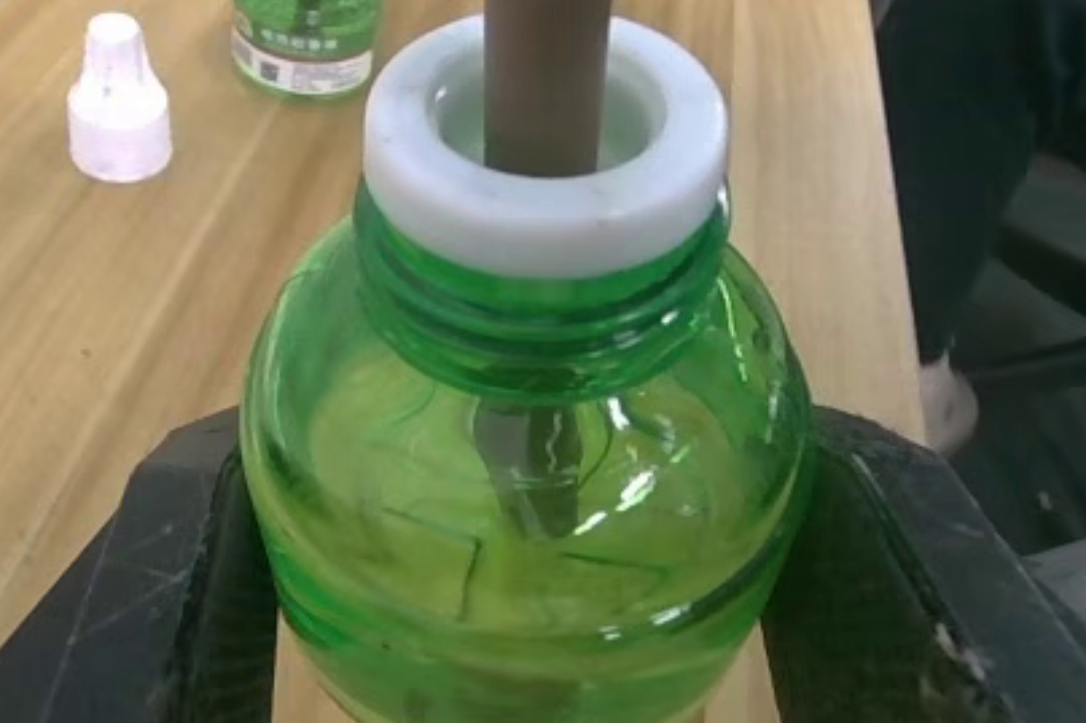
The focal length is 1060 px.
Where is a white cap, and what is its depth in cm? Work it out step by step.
Location: (116, 103)
Edges: (119, 14), (119, 184)
Size in the image = 184 − 14 = 170 px
Real size ≈ 4.0 cm
Distance from the camera = focal length × real size ÷ size in the image = 1060 × 4.0 ÷ 170 = 24.9 cm
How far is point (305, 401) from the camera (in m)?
0.07
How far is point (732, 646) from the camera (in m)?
0.08
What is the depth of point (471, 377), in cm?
6.8
